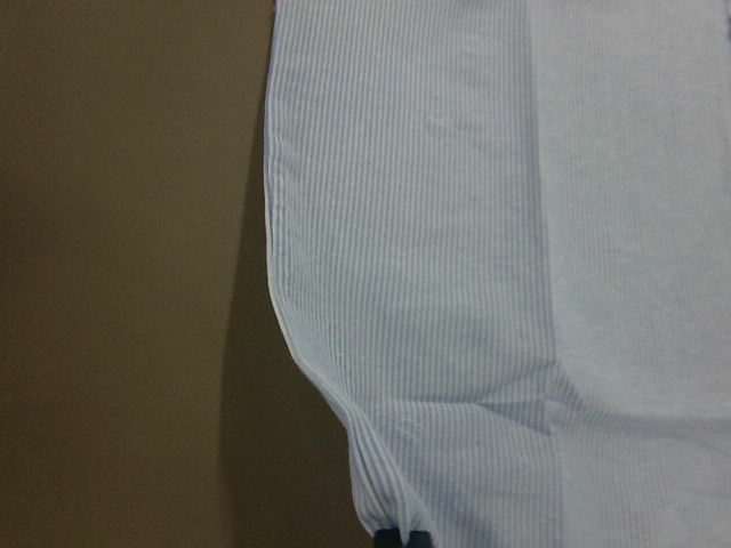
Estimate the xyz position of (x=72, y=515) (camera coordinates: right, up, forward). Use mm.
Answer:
(-102, -83, 183)

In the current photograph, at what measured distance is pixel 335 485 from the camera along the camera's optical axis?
0.668 ft

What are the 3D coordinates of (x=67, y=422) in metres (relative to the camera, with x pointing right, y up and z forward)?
(-0.107, -0.052, 0.190)

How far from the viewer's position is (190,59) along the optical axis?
239 mm

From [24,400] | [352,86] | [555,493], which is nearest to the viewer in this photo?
[24,400]

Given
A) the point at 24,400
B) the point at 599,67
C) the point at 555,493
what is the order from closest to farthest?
1. the point at 24,400
2. the point at 555,493
3. the point at 599,67

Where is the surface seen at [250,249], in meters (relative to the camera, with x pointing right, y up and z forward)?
(-0.048, 0.012, 0.221)

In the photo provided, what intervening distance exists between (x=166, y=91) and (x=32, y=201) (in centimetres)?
7.2

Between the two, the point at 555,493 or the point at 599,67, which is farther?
the point at 599,67

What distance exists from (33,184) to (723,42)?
14.60 inches

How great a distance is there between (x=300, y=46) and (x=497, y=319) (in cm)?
15.7

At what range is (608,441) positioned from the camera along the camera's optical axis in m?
0.230

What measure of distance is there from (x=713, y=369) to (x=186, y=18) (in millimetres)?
297

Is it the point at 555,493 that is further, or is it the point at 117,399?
the point at 555,493

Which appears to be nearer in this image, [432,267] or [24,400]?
[24,400]

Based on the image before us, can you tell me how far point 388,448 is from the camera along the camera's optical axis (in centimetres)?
21.0

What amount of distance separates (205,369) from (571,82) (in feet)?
0.761

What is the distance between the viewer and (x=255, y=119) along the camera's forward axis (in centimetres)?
23.8

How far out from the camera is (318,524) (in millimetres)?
199

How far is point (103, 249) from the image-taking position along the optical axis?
8.23 inches

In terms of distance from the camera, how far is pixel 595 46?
290mm

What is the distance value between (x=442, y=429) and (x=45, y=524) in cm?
14.7

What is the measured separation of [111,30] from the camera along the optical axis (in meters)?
0.235
